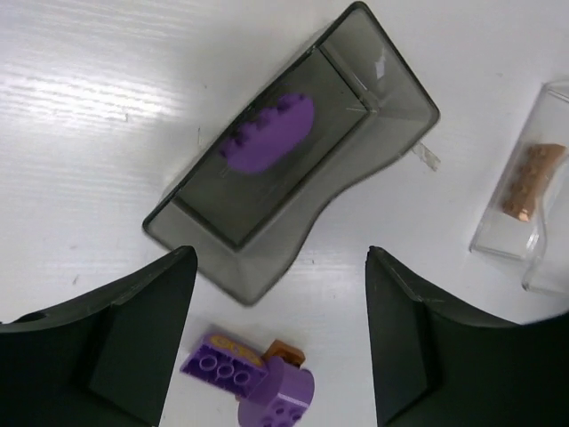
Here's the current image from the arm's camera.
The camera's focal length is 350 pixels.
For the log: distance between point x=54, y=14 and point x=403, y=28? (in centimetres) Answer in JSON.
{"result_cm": 21.6}
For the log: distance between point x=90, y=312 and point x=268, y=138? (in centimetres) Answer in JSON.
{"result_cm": 14.9}
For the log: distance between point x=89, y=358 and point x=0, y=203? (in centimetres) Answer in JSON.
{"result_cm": 20.2}
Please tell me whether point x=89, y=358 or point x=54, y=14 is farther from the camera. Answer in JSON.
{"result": "point x=54, y=14"}
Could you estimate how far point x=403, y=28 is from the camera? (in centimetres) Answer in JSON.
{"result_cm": 23.9}
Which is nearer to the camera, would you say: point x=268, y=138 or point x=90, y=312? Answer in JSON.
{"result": "point x=90, y=312"}
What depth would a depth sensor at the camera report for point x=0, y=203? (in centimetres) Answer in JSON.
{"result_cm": 21.7}
